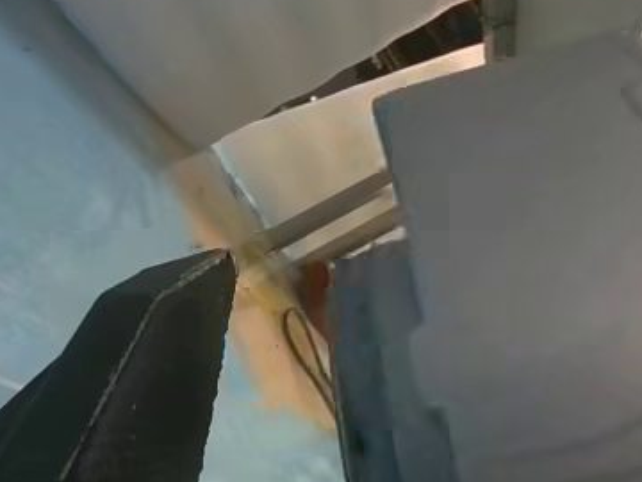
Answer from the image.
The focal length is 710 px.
> What is the depth value of point x=98, y=359 (metres)? Roughly is fine. Tell me briefly.
It's 0.07m away.
> Give me the range from the camera to point x=477, y=461. [metres] Roughly is fine. Tell me briefly.
I'd say 0.06m.
> Say the depth of point x=489, y=266. [metres] Roughly is fine. Tell me briefly.
It's 0.07m away.
> Find the depth of point x=469, y=275. [metres] Roughly is fine. Tell me briefly.
Looks like 0.07m.
> Between point x=469, y=81 and point x=477, y=461, how far is it (metres)? Roughly is fine. Tell me briefly.
Somewhere around 0.04m.
> Could you tell me how far apart point x=489, y=266 and point x=98, y=359 really are (metres)? Roughly is fine. Tell me briefly.
approx 0.04m
> I'd like the distance from the camera to point x=419, y=91. [metres] Roughly is fine. Tell me briefly.
I'd say 0.08m.
> I'd like the distance from the camera to point x=469, y=81. [metres] Roughly is fine. Tell me briefly.
The depth is 0.08m.
